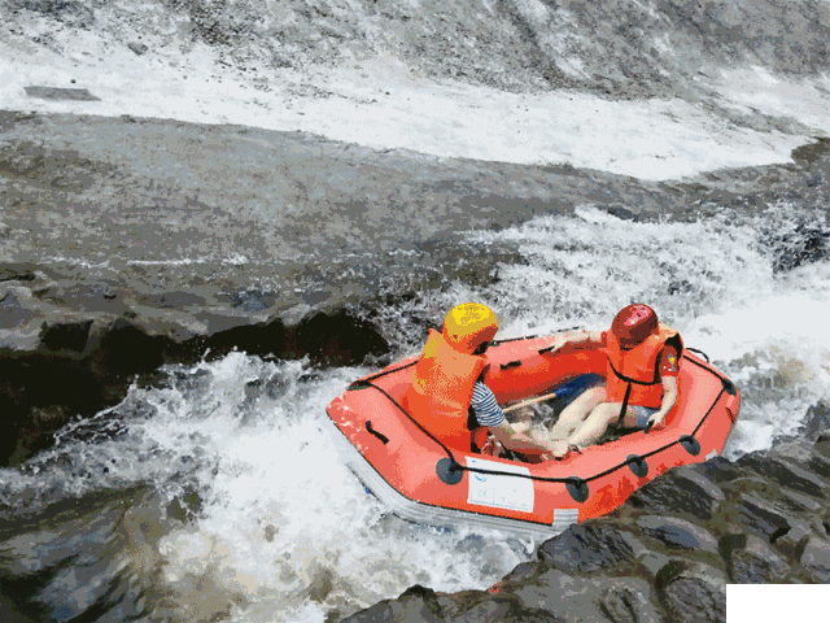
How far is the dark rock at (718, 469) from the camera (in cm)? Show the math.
Opposite edges: (693, 471), (738, 465)
Real size ≈ 26.2 cm
Apparent size = √((738 - 693)² + (471 - 465)²) = 45 px
Focal length ≈ 620 px
Depth = focal length × real size / apparent size = 620 × 26.2 / 45 = 361.0 cm
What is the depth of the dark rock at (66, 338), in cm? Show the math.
Opposite edges: (40, 338), (88, 335)
Real size ≈ 29.3 cm
Apparent size = √((88 - 40)² + (338 - 335)²) = 48 px
Depth = focal length × real size / apparent size = 620 × 29.3 / 48 = 378.5 cm
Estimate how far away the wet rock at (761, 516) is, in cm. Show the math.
Opposite edges: (739, 500), (783, 535)
Real size ≈ 27.5 cm
Apparent size = √((783 - 739)² + (535 - 500)²) = 56 px
Depth = focal length × real size / apparent size = 620 × 27.5 / 56 = 304.5 cm
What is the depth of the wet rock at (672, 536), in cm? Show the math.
Opposite edges: (637, 523), (717, 541)
Real size ≈ 39.0 cm
Apparent size = √((717 - 637)² + (541 - 523)²) = 82 px
Depth = focal length × real size / apparent size = 620 × 39.0 / 82 = 294.9 cm
